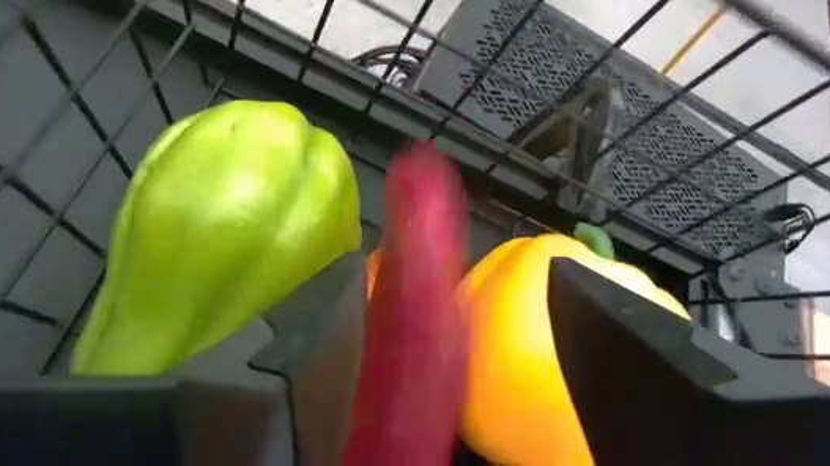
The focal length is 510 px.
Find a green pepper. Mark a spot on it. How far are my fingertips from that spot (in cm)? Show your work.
Where the fingertips would meet: at (464, 272), depth ≈ 10.9 cm
Green pepper: at (238, 216), depth ≈ 13.5 cm
Forward = object depth − fingertip depth = 13.5 − 10.9 = 2.6 cm
Right of the fingertips ≈ -5.7 cm
Down from the fingertips ≈ -1.0 cm
Distance = √(forward² + right² + down²) = √(2.6² + (-5.7)² + (-1.0)²) = 6.3 cm
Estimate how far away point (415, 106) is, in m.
0.223
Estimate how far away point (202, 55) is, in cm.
20.7
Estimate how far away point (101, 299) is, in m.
0.139
